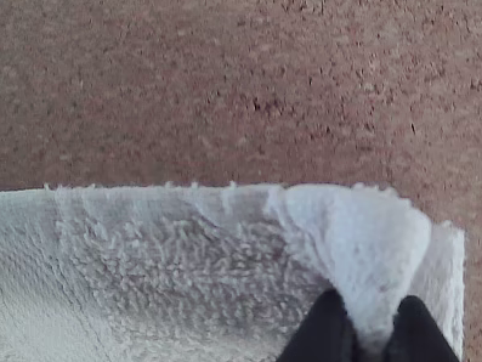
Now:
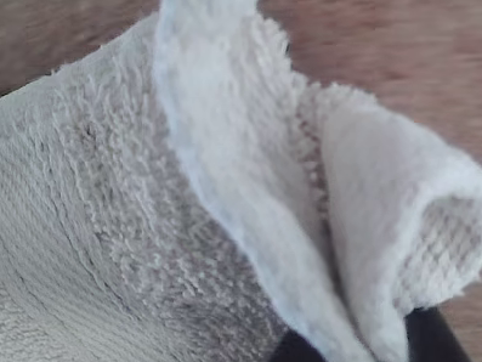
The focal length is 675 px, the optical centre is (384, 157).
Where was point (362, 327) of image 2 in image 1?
moved
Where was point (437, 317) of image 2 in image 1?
on the gripper
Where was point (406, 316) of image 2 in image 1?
on the gripper
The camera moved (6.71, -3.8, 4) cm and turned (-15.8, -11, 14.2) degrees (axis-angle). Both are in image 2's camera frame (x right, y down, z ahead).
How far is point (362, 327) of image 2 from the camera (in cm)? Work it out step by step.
In image 1: it moved, so can't triangulate
Depth ~ 8.3 cm
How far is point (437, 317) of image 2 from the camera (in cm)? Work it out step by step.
In image 1: it moves with the camera, so can't triangulate
Depth ~ 8.2 cm
